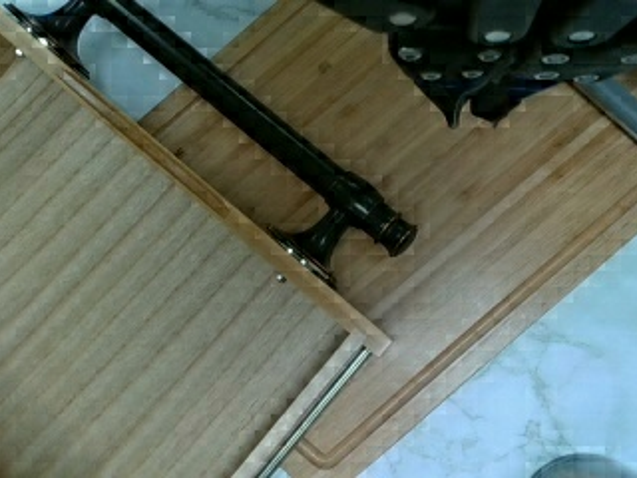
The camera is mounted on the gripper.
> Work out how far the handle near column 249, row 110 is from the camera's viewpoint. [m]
0.389
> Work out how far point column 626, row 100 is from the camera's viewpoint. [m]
0.402
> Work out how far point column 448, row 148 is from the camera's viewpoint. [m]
0.430
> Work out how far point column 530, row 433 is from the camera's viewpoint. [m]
0.403
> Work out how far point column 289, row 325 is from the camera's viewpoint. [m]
0.428
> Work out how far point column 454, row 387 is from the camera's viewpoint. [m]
0.412
